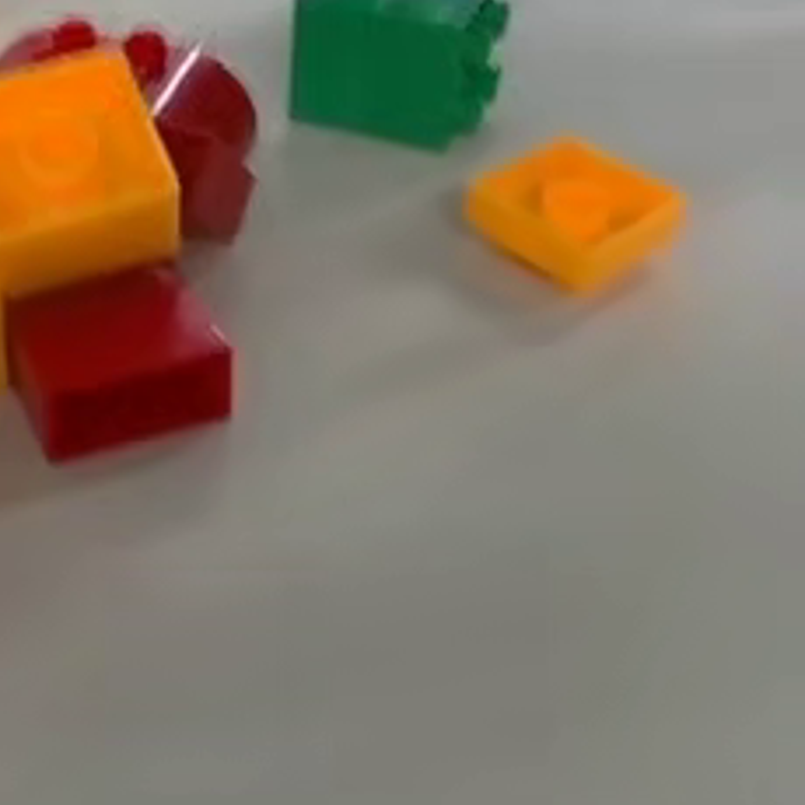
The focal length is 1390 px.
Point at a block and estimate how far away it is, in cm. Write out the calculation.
Position in the image: (575, 211)
Edge pixels: (489, 172), (652, 253)
Apparent size = sqrt((652 - 489)^2 + (253 - 172)^2) = 182 px
Actual size ≈ 3.6 cm
Depth = focal length * actual size / apparent size = 1390 * 3.6 / 182 = 27.5 cm
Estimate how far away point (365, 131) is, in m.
0.301
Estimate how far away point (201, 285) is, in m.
0.254
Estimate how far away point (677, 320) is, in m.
0.254
